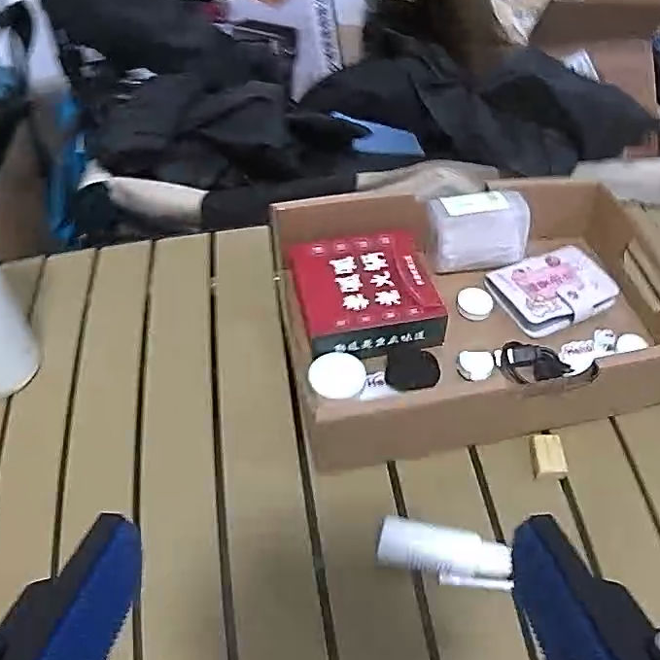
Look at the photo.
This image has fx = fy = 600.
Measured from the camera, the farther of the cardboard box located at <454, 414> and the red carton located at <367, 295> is the red carton.
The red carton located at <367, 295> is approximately 10.5 cm in width.
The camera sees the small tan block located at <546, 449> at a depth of 38.5 cm.
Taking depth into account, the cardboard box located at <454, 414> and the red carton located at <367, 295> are 12.8 cm apart.
